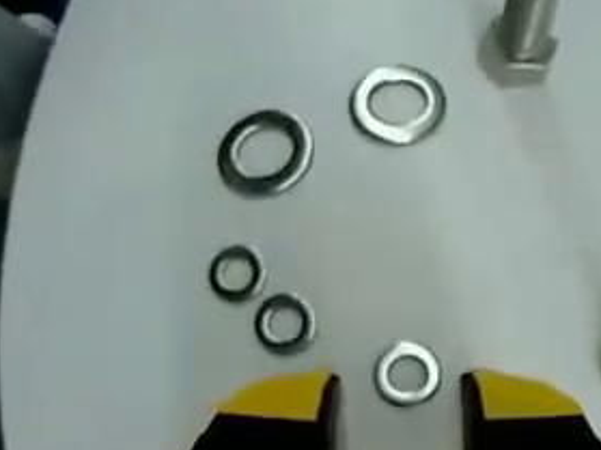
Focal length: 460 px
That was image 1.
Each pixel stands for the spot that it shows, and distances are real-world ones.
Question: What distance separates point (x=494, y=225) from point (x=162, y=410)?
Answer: 12.5 cm

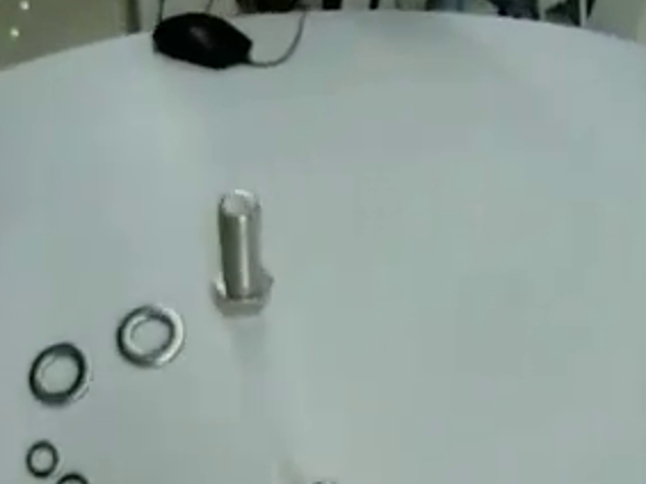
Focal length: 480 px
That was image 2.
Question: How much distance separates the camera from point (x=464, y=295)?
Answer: 27.9 cm

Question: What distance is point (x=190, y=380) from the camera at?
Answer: 22.5 cm

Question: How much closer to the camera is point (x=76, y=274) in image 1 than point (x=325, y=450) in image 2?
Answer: 4.4 cm

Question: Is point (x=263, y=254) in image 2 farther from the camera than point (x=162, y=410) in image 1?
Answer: Yep

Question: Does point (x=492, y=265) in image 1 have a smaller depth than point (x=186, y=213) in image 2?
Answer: Yep

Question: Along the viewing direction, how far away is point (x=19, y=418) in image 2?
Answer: 19.8 cm

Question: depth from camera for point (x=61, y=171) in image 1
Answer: 18.7 cm

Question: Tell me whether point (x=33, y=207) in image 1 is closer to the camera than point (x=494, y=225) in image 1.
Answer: Nope

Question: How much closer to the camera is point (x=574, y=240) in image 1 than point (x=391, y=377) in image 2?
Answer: 10.5 cm

